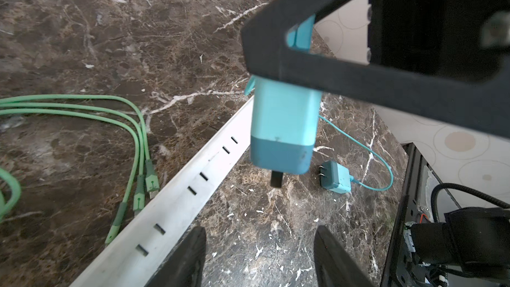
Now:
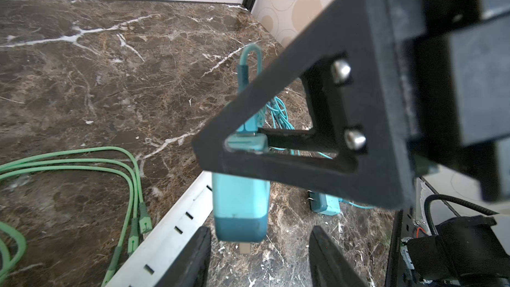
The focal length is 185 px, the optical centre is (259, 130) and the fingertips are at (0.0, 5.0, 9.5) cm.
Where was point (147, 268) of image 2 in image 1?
[157, 228]
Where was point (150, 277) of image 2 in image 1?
[161, 238]
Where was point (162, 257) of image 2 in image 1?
[174, 218]
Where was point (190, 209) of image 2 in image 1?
[204, 170]
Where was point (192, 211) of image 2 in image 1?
[207, 173]
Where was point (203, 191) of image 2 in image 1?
[219, 151]
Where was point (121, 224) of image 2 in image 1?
[125, 180]
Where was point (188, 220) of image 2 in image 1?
[202, 181]
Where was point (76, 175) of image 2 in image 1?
[76, 122]
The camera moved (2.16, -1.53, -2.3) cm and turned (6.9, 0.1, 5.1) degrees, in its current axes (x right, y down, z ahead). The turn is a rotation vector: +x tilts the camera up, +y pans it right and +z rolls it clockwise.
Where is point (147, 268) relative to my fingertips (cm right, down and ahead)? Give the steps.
Match in image 1: (157, 228)
Lens distortion: small
Without the rotation = (157, 228) rotated by (-6.9, -0.1, -5.1) degrees = (159, 268)
Parallax in x = 159 - 147 = 12 px
Pixels from centre = 159 - 259 = -100 px
Depth = (focal length × move right - pixels from centre × move ahead) / parallax = (185 × 2.16 - (-100) × (-2.3)) / 12 = (399.6 - 230) / 12 = 169.6 / 12 = 14.1 cm
Right of the camera ≈ -8.5 cm
Down from the camera ≈ 9.9 cm
Offset = (right, down, depth) - fingertips = (-8.5, 9.9, 14.1) - (0.0, 5.0, 9.5) = (-8.5, 4.9, 4.6) cm
Is that point where the fingertips would close? no
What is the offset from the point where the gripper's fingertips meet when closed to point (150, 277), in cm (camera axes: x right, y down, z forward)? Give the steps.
Match in image 1: (161, 238)
Lens distortion: small
Without the rotation = (161, 238) rotated by (-6.9, -0.1, -5.1) degrees = (164, 280)
Parallax in x = 164 - 150 = 14 px
Pixels from centre = 164 - 259 = -95 px
Depth = (focal length × move right - pixels from centre × move ahead) / parallax = (185 × 2.16 - (-95) × (-2.3)) / 14 = (399.6 - 218.5) / 14 = 181.1 / 14 = 12.9 cm
Right of the camera ≈ -7.6 cm
Down from the camera ≈ 9.6 cm
Offset = (right, down, depth) - fingertips = (-7.6, 9.6, 12.9) - (0.0, 5.0, 9.5) = (-7.6, 4.6, 3.4) cm
Is that point where the fingertips would close? no
